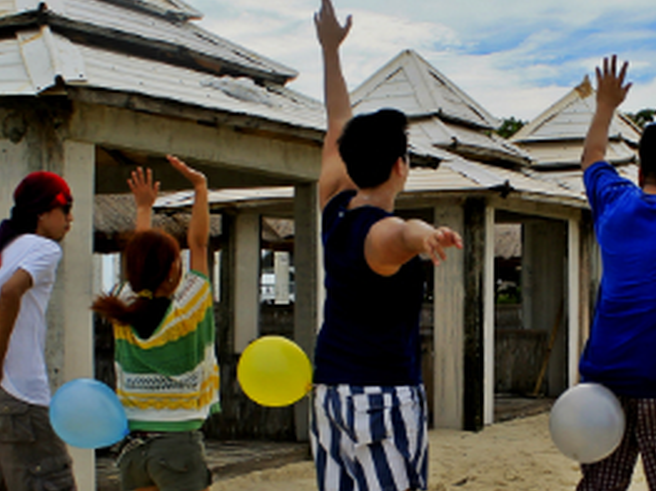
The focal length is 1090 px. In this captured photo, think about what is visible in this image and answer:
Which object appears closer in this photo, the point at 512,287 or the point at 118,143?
the point at 118,143

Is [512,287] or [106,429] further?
[512,287]

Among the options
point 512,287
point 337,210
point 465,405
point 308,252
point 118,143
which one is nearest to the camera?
point 337,210

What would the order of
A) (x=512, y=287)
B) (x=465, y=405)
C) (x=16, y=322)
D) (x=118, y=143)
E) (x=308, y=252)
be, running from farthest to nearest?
1. (x=512, y=287)
2. (x=465, y=405)
3. (x=308, y=252)
4. (x=118, y=143)
5. (x=16, y=322)

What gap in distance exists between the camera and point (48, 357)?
23.1ft

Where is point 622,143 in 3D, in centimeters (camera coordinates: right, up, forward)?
(431, 150, 1570)

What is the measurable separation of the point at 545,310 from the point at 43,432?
1196cm

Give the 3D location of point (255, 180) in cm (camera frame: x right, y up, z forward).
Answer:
(-64, 58, 1029)

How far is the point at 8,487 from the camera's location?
442 cm

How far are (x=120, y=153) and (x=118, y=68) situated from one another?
2.00 m

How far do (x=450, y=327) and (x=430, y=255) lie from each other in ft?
28.8

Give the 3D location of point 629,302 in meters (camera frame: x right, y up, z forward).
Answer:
(1.01, -0.19, 3.56)

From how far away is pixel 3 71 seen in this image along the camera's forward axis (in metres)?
6.97

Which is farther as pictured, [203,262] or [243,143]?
[243,143]

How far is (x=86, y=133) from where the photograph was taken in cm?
728

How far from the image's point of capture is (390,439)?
3.57 m

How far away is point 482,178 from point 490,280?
132cm

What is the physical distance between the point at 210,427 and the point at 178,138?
4.42 metres

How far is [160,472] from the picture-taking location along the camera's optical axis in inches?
160

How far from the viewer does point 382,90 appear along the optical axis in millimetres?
14165

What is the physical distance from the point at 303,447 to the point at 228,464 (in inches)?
44.2

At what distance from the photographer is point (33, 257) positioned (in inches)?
170

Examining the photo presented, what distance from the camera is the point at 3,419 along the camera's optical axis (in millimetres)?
4428
